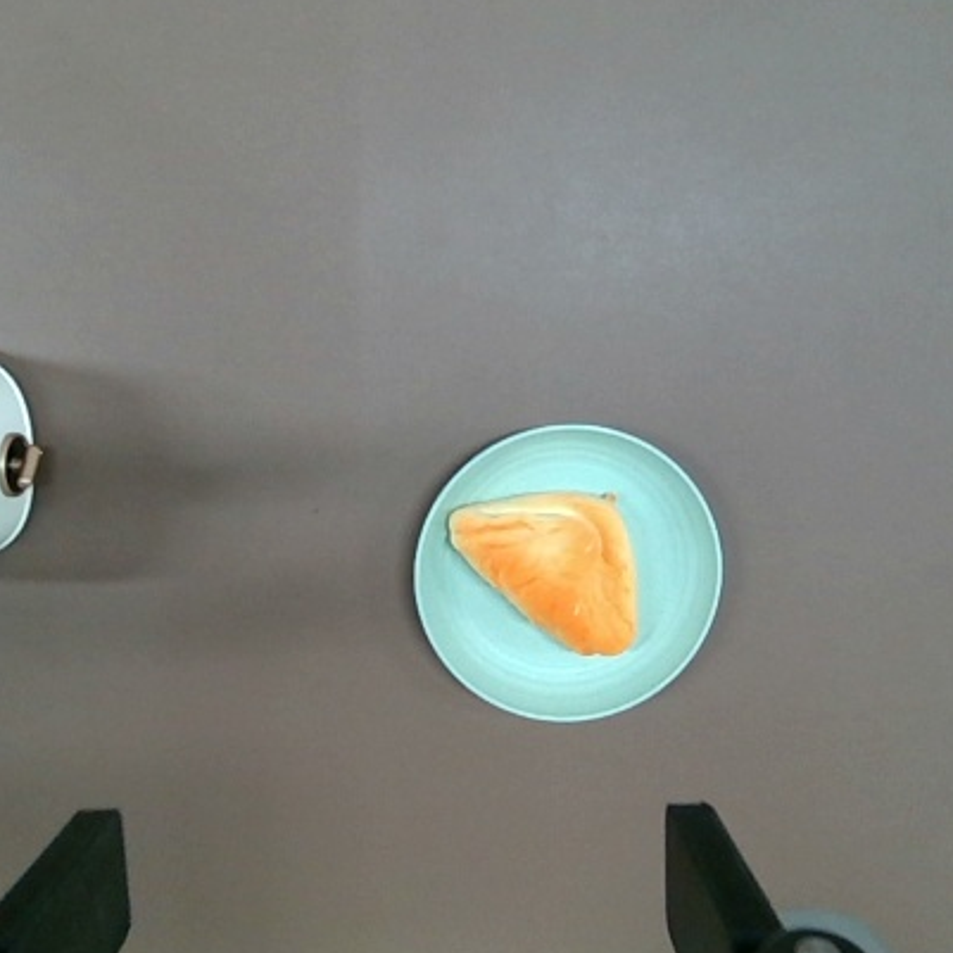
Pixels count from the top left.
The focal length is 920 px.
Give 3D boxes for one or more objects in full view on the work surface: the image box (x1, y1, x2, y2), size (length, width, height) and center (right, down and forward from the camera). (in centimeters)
1. light green plate: [414, 425, 722, 722]; [19.6, 19.4, 1.7]; [6.1, 6.4, 60.6] cm

